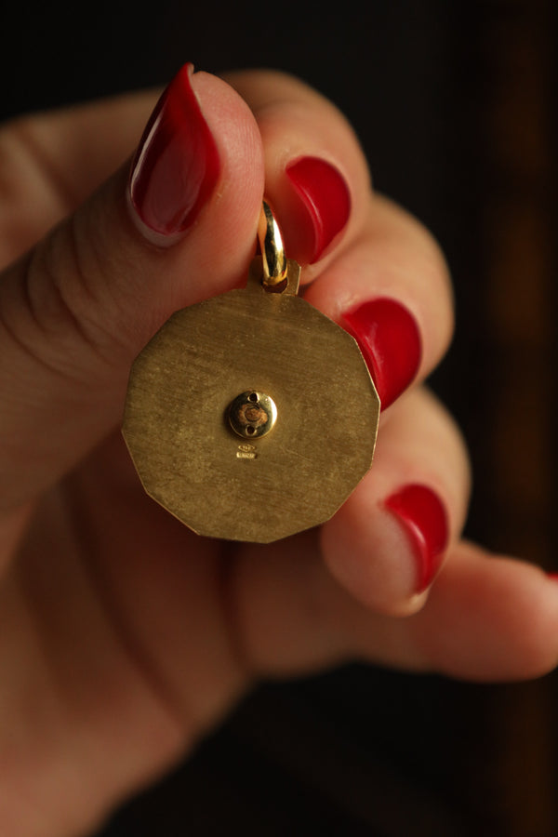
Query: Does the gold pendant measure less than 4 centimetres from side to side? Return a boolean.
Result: True
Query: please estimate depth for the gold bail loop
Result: 12.1 centimetres or so.
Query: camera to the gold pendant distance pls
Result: It's about 11.5 centimetres away.
